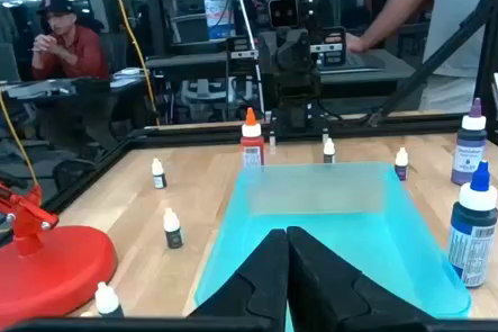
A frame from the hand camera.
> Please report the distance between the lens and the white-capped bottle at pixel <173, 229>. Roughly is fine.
Maybe 0.42 metres.
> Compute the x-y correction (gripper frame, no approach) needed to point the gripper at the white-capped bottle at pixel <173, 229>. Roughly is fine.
Go 0.11 metres left and 0.14 metres down.
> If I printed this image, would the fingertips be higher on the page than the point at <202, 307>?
Yes.
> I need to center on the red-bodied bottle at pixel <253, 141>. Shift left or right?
I'd say left.
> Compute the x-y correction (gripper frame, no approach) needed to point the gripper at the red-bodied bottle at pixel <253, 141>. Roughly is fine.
Move the gripper 0.01 metres left and 0.07 metres down.
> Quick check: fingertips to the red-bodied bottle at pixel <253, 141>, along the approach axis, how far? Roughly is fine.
Around 0.43 metres to go.
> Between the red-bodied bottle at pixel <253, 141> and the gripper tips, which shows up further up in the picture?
The red-bodied bottle at pixel <253, 141> is further up in the picture.
